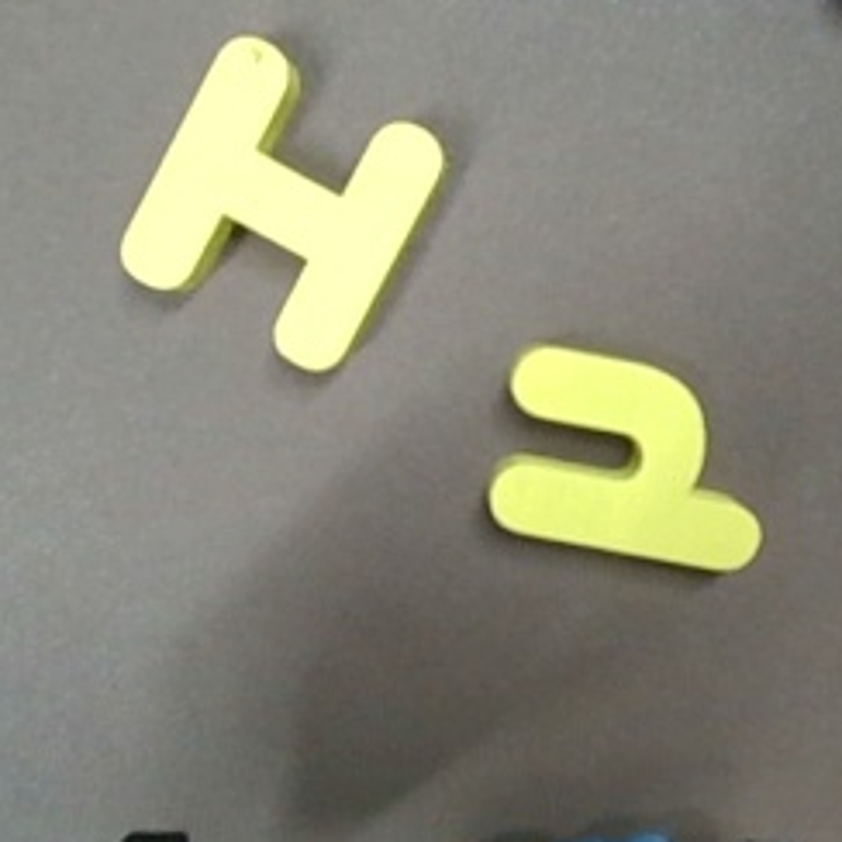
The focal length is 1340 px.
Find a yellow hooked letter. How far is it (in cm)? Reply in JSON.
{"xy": [678, 453], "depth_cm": 16.3}
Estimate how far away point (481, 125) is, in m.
0.164
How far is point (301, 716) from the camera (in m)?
0.173
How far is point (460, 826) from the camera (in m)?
0.176
